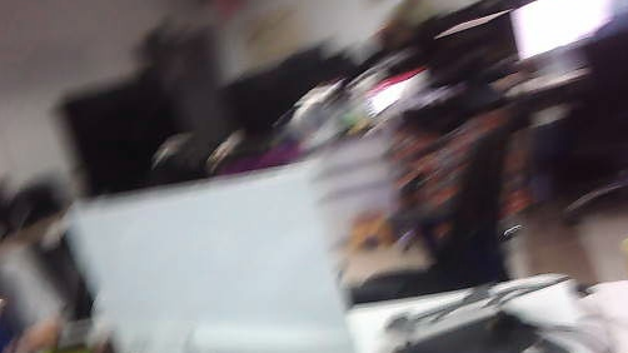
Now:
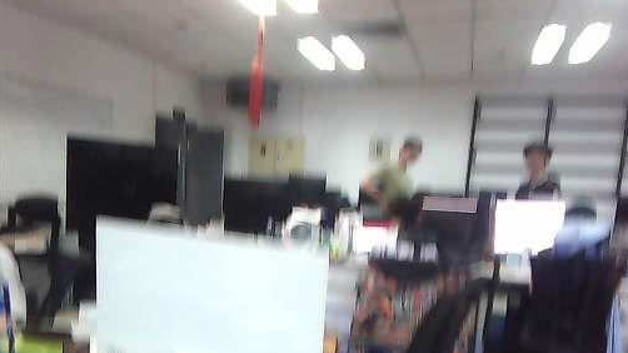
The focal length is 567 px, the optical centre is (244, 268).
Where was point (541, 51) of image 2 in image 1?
out of view
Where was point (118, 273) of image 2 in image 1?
[120, 261]
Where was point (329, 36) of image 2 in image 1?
out of view
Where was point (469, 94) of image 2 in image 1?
out of view
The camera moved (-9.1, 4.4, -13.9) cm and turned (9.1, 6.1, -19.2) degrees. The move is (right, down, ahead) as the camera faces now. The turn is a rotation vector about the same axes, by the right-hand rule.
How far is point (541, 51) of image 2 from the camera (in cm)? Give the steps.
Match in image 1: out of view, so can't triangulate
Depth ≈ 553.1 cm
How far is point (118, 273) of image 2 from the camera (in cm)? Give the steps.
Match in image 1: (120, 261)
Lens distortion: small
With the camera's turn undone = (120, 261) rotated by (-9.1, -6.1, 19.2) degrees = (50, 299)
Disparity in x = 50 − 118 = -68 px
Pixels from centre = 50 − 244 = -194 px
Depth = (focal length × move right − pixels from centre × move ahead) / disparity = (567 × (-9.1) − (-194) × (-13.9)) / (-68) = (-5159.7 − 2696.6) / (-68) = -7856.3 / (-68) = 115.5 cm
